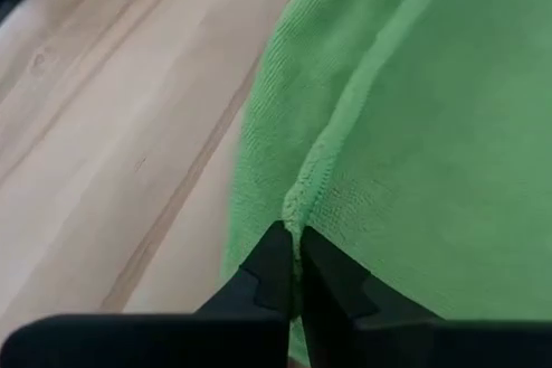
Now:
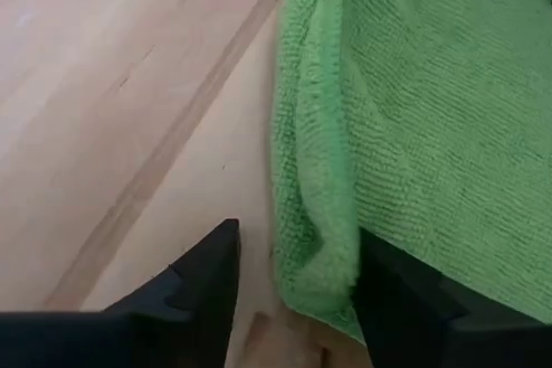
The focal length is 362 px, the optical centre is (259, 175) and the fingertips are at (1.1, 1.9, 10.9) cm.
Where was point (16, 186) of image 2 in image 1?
[70, 246]
